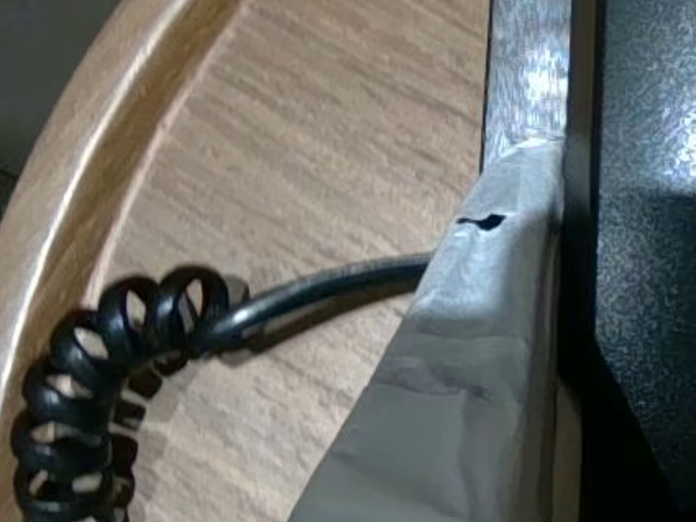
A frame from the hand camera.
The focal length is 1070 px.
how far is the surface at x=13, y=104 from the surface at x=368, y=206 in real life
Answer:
Approximately 406 mm.
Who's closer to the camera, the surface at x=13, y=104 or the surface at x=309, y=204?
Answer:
The surface at x=309, y=204 is closest.
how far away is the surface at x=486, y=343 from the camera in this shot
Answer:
It's roughly 81 mm from the lens.
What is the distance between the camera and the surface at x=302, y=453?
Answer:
The surface at x=302, y=453 sits about 211 mm away.
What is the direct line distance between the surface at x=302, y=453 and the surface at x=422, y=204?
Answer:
Somewhere around 52 mm.
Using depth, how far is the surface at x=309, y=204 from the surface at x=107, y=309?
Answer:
Just about 40 mm.
